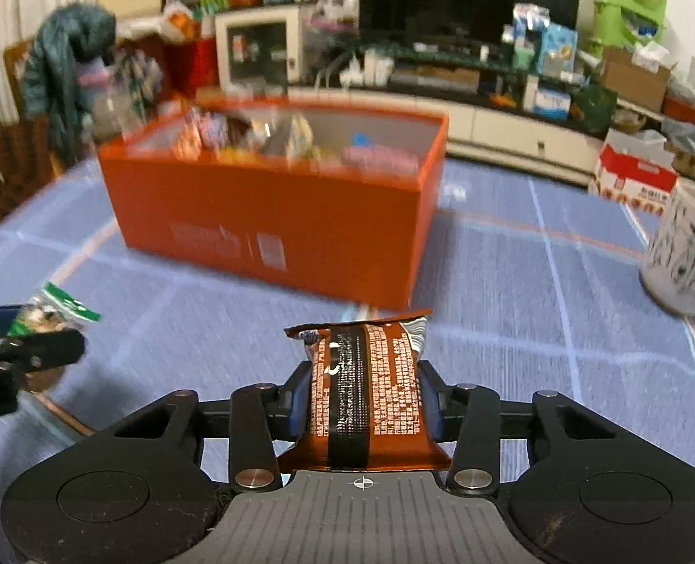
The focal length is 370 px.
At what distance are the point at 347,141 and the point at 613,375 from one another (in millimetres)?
326

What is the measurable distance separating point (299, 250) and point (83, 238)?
295 mm

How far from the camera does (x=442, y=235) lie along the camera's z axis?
34.0cm

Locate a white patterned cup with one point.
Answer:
(693, 255)

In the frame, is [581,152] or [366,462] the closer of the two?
[366,462]

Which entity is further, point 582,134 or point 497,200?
point 582,134

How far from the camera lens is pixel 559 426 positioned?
0.224 feet

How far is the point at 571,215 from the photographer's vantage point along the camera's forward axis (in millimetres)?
379

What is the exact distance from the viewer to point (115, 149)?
0.279 m

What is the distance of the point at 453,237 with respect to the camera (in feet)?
1.109

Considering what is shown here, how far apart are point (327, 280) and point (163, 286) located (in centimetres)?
14.3

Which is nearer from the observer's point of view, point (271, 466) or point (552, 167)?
point (271, 466)

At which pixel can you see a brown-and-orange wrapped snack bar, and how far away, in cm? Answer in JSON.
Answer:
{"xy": [365, 394], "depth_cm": 11.4}

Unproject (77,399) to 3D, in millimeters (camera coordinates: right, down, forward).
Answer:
(-188, 80, 198)

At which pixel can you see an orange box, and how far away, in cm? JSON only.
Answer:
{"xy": [280, 221], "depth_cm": 24.3}

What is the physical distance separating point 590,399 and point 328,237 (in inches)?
8.13

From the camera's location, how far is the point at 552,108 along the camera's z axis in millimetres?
1164

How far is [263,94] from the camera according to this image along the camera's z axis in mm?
1680

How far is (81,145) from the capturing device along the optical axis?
120.2 centimetres

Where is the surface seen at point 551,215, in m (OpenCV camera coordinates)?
(0.233, -0.077, 0.376)
